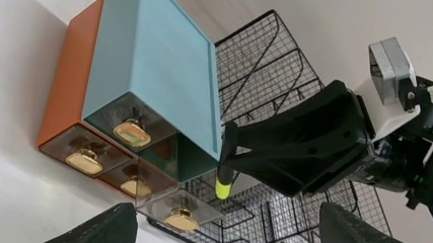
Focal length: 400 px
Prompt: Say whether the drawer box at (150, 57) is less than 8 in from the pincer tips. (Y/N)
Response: N.

